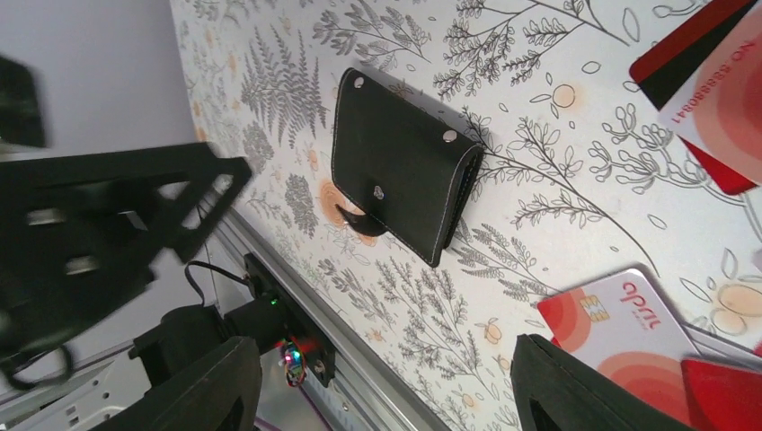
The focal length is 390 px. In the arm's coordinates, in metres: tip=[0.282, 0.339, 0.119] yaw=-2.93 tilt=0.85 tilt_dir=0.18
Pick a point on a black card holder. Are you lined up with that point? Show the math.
Black card holder: pixel (405, 162)
Where the gripper would land, going straight down: (591, 226)
Offset right in the image ≈ -0.095 m
Offset up in the image ≈ 0.012 m
Image right, in the arm's axes = (cos(yaw), sin(yaw)) = (cos(-2.93), sin(-2.93)) = (-0.978, -0.210)
Image up, in the arm's axes = (-sin(yaw), cos(yaw)) = (0.210, -0.978)
Move = offset right × image right + offset up × image up = -0.095 × (-0.978, -0.210) + 0.012 × (0.210, -0.978) = (0.095, 0.008) m
Goal = tip + move = (0.282, 0.339) + (0.095, 0.008) = (0.377, 0.347) m
Distance to move = √(0.095² + 0.008²) = 0.095 m
Lined up (within 0.02 m)? 0.095 ≥ 0.02, so no
